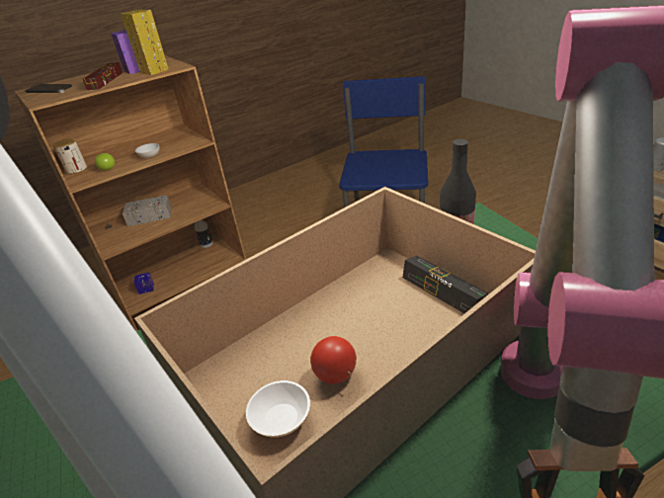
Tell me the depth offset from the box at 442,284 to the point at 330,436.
-380 millimeters
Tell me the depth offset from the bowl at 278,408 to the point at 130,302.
1217 millimeters
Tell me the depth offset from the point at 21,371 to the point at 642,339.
102 millimeters
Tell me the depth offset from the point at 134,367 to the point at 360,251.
929 millimeters
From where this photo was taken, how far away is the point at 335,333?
969 millimeters
